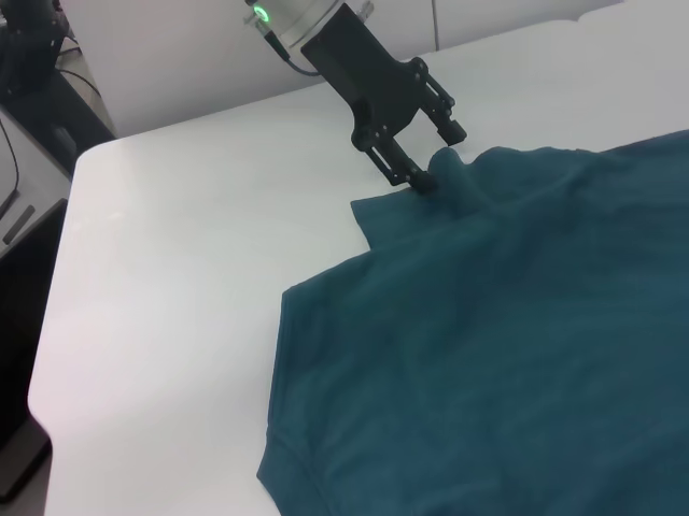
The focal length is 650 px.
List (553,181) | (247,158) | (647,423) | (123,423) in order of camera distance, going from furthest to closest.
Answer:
1. (247,158)
2. (553,181)
3. (123,423)
4. (647,423)

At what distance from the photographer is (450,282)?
1.439ft

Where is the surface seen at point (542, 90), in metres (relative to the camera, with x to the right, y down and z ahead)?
(0.184, -0.164, 0.636)

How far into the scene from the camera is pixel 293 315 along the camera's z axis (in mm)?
433

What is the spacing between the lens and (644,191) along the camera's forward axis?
475mm

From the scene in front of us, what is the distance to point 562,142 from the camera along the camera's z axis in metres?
0.557

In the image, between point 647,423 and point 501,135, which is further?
point 501,135

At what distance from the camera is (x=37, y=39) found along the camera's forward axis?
4.493 feet

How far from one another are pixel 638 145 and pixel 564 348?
8.92 inches

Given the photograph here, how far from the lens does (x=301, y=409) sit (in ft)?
1.244

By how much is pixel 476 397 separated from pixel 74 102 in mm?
1557

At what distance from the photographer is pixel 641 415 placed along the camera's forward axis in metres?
0.336

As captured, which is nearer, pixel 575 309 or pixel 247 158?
pixel 575 309

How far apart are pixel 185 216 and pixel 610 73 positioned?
1.397 ft

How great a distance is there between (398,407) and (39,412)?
236 millimetres

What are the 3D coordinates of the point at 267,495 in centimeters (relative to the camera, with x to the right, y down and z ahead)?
(-4.5, 12.5, 34.7)

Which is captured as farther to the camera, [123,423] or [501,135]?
[501,135]

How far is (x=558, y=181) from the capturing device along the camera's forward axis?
49.1 centimetres

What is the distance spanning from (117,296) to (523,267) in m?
0.305

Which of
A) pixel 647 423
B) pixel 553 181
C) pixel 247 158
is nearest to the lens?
pixel 647 423

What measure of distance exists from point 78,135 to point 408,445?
1556 millimetres

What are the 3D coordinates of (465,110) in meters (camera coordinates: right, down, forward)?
(0.111, -0.146, 0.636)

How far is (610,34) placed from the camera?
0.703 meters
